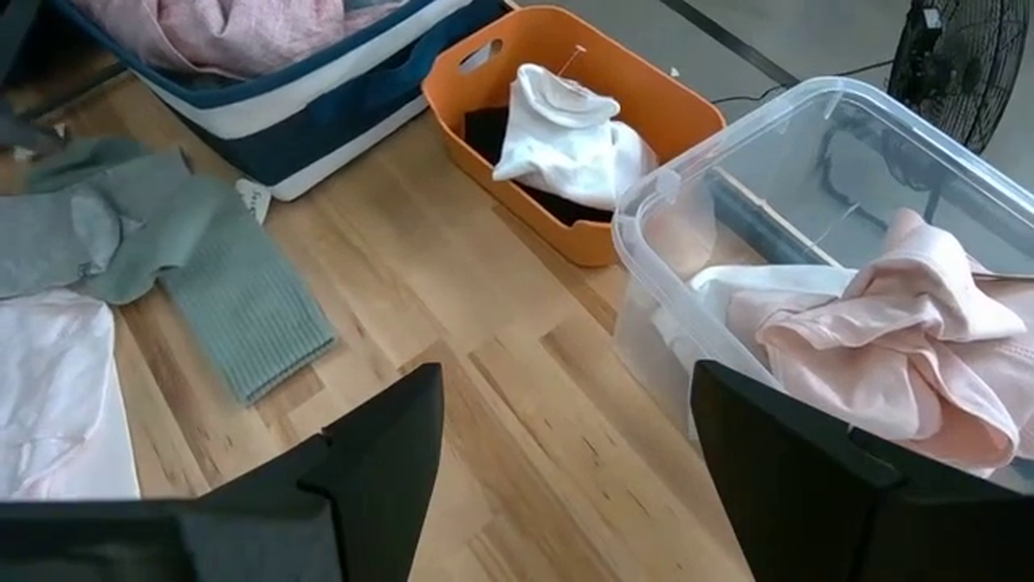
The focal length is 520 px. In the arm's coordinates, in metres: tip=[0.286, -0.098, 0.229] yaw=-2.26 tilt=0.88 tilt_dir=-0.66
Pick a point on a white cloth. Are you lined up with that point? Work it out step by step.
White cloth: at (564, 138)
Where the gripper would land if lowered vertically: (556, 520)
Error right in the image ~ 0.011 m
Error up in the image ~ 0.253 m
Image right, in the arm's axes = (cos(yaw), sin(yaw)) = (cos(-2.26), sin(-2.26)) = (-0.636, -0.772)
Image up, in the arm's axes = (-sin(yaw), cos(yaw)) = (0.772, -0.636)
Move = error right * image right + error up * image up = 0.011 * (-0.636, -0.772) + 0.253 * (0.772, -0.636) = (0.188, -0.169) m
Target = tip + move = (0.286, -0.098) + (0.188, -0.169) = (0.474, -0.267) m
Length of the move = sqrt(0.188**2 + (-0.169)**2) = 0.253 m
Lined up (within 0.02 m)? 0.253 >= 0.02, so no
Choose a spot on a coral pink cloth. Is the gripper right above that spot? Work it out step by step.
Coral pink cloth: at (905, 350)
Where the gripper would land if lowered vertically: (556, 520)
Error right in the image ~ 0.140 m
Error up in the image ~ 0.047 m
Image right, in the arm's axes = (cos(yaw), sin(yaw)) = (cos(-2.26), sin(-2.26)) = (-0.636, -0.772)
Image up, in the arm's axes = (-sin(yaw), cos(yaw)) = (0.772, -0.636)
Move = error right * image right + error up * image up = 0.140 * (-0.636, -0.772) + 0.047 * (0.772, -0.636) = (-0.053, -0.138) m
Target = tip + move = (0.286, -0.098) + (-0.053, -0.138) = (0.233, -0.236) m
Length of the move = sqrt((-0.053)**2 + (-0.138)**2) = 0.148 m
Lined up (within 0.02 m)? 0.148 >= 0.02, so no
